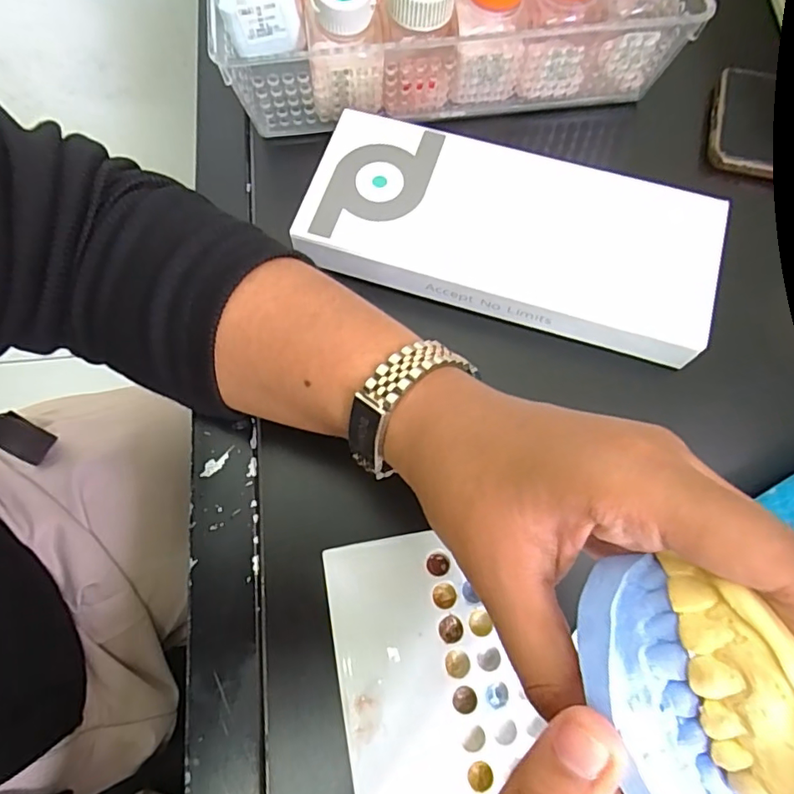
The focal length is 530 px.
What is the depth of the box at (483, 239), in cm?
28.5
